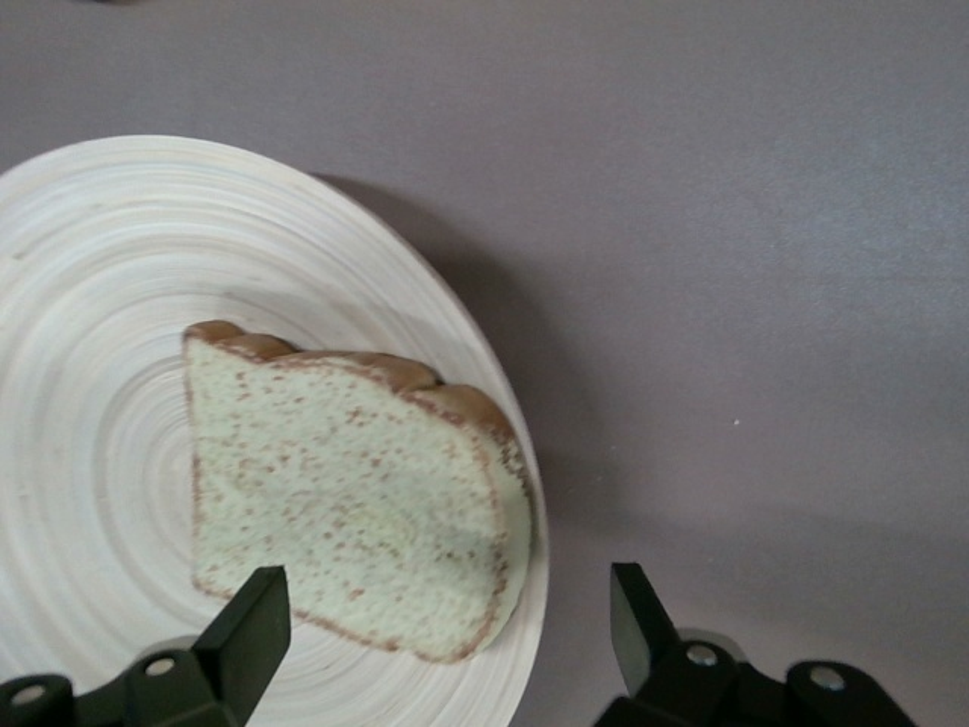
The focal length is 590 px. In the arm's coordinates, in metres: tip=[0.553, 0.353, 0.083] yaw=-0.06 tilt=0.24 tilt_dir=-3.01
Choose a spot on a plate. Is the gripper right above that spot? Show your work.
Plate: pixel (137, 238)
Going straight down, the gripper lands at: (478, 527)
Error right in the picture ≈ -0.136 m
Error up in the picture ≈ 0.099 m
Picture right, in the arm's axes = (cos(yaw), sin(yaw)) = (cos(-0.06), sin(-0.06)) = (0.998, -0.060)
Picture up, in the arm's axes = (-sin(yaw), cos(yaw)) = (0.060, 0.998)
Move = error right × picture right + error up × picture up = -0.136 × (0.998, -0.060) + 0.099 × (0.060, 0.998) = (-0.130, 0.107) m
Goal = tip + move = (0.553, 0.353) + (-0.130, 0.107) = (0.423, 0.460) m
Length of the move = √((-0.130)² + 0.107²) = 0.168 m
Lined up (within 0.02 m)? 0.168 ≥ 0.02, so no
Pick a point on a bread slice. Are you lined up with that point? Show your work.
Bread slice: pixel (365, 476)
Going straight down, the gripper lands at: (478, 527)
Error right in the picture ≈ -0.042 m
Error up in the picture ≈ 0.014 m
Picture right, in the arm's axes = (cos(yaw), sin(yaw)) = (cos(-0.06), sin(-0.06)) = (0.998, -0.060)
Picture up, in the arm's axes = (-sin(yaw), cos(yaw)) = (0.060, 0.998)
Move = error right × picture right + error up × picture up = -0.042 × (0.998, -0.060) + 0.014 × (0.060, 0.998) = (-0.041, 0.016) m
Goal = tip + move = (0.553, 0.353) + (-0.041, 0.016) = (0.512, 0.369) m
Length of the move = √((-0.041)² + 0.016²) = 0.044 m
Lined up (within 0.02 m)? 0.044 ≥ 0.02, so no
